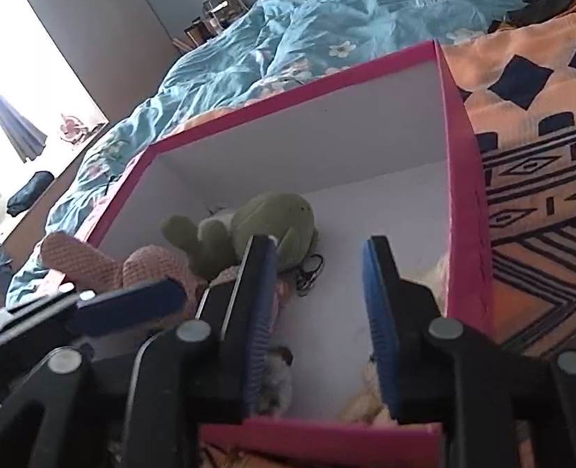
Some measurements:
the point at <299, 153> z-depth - 0.36 meters
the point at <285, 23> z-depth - 1.39 meters
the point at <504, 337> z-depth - 0.22 meters
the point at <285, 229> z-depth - 0.31 meters
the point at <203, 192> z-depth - 0.44 meters
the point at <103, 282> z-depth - 0.31 meters
